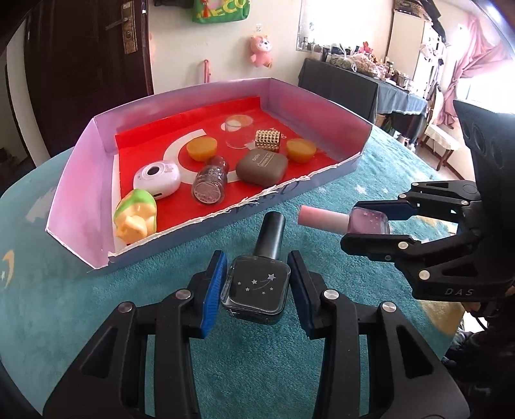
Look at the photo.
<question>position of the brown compact wrt camera, x forward, y right, z up, units cm?</question>
<answer>[19.1, 0.8, 3.6]</answer>
<question>Determine the 3D coordinates of the black nail polish bottle in the camera frame, defined as x forward, y right, z up, and express them in cm.</question>
<answer>[9.3, 0.0, -4.3]</answer>
